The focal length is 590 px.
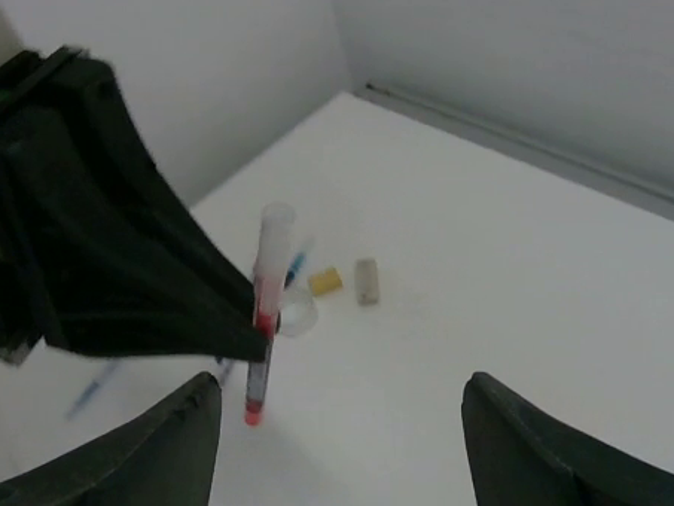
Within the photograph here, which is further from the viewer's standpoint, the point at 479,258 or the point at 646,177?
the point at 646,177

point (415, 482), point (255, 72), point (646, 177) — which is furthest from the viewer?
point (255, 72)

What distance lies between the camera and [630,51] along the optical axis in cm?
57.6

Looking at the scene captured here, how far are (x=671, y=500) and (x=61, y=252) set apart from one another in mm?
192

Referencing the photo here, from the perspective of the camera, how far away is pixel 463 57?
754mm

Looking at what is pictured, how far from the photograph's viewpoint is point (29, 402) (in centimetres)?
62.1

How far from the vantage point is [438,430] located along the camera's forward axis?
48.0 centimetres

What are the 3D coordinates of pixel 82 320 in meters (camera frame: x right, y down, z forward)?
(-0.095, 0.026, 0.220)

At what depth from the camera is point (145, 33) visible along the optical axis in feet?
2.42

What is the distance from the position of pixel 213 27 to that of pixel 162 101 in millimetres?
119

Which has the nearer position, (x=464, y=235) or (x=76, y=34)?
(x=464, y=235)

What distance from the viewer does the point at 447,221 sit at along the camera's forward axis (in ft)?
2.10

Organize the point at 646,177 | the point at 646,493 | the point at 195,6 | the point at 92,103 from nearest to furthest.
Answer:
the point at 646,493, the point at 92,103, the point at 646,177, the point at 195,6

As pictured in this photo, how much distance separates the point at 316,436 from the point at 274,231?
348 millimetres

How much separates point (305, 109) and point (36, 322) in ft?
2.58

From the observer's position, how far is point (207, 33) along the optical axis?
2.605 ft

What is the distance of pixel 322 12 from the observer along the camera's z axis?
2.953ft

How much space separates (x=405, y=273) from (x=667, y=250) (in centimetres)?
24.8

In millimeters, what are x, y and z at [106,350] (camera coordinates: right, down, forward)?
(-92, 39, 233)

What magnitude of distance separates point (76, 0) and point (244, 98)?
0.26 meters

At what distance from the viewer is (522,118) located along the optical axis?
73.5 centimetres

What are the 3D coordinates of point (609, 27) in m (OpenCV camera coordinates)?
(0.267, -0.220, 0.579)

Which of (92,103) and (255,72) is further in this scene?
(255,72)
